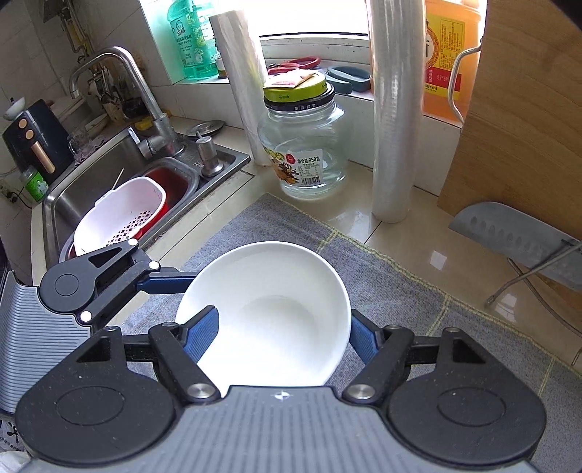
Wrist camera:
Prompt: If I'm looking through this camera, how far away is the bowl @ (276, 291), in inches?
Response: 6.4in

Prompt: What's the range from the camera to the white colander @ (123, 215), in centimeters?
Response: 48.3cm

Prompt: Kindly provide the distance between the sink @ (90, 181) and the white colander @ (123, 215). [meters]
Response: 0.394m

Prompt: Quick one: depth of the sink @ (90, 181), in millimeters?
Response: 694mm

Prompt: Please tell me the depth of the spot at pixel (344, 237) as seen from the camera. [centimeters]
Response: 30.3cm

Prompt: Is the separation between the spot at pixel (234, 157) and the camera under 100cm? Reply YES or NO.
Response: YES

